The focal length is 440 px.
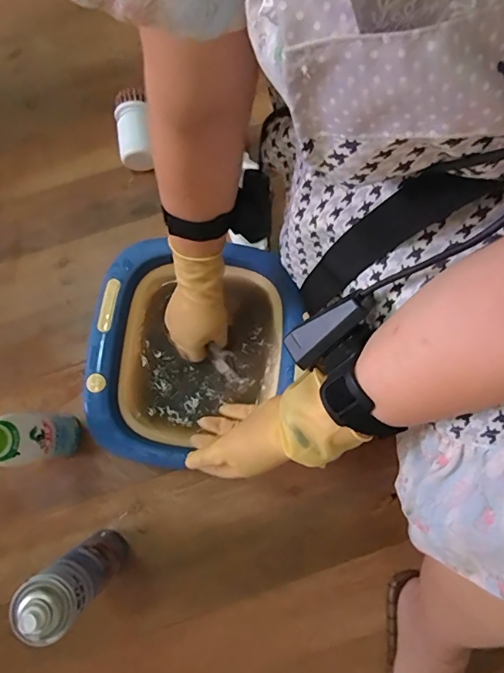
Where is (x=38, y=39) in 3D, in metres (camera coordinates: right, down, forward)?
(-0.380, -0.528, 0.800)

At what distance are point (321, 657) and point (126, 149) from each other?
78.6cm

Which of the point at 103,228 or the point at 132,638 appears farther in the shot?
the point at 103,228

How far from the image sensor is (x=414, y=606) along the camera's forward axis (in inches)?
21.94

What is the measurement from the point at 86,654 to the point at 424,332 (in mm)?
644

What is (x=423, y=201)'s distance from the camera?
28.0 centimetres

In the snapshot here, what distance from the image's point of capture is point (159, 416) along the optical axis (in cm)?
59.9

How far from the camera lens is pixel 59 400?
0.663m

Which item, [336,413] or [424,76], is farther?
[336,413]

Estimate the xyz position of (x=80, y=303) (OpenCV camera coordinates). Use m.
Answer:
(-0.276, -0.053, 0.716)

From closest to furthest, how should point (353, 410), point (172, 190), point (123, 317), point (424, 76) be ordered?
point (424, 76)
point (353, 410)
point (172, 190)
point (123, 317)

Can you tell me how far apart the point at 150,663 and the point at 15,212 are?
0.700m

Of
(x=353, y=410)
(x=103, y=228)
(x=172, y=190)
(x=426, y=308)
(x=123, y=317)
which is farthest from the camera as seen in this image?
(x=103, y=228)

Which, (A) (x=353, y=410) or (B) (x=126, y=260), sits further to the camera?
(B) (x=126, y=260)

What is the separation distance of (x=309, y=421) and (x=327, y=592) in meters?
0.393

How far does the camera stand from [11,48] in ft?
2.614

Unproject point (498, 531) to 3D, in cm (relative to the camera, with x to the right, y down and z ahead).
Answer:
(15.3, 12.1, 27.4)

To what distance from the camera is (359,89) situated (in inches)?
7.06

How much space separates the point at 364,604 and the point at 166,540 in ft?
0.925

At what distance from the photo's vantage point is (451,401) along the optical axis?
252 mm

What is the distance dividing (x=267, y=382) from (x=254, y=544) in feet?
0.755

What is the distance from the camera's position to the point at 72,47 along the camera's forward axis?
0.786 metres

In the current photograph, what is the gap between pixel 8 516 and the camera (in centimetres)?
64.6
